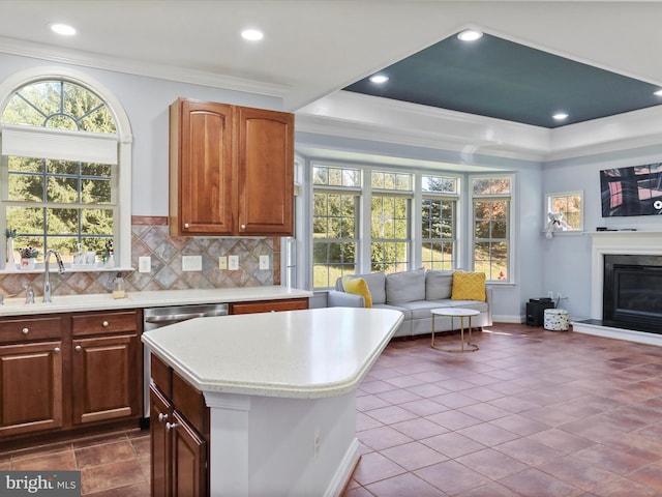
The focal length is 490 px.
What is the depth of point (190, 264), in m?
4.09
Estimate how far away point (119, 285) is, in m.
3.59
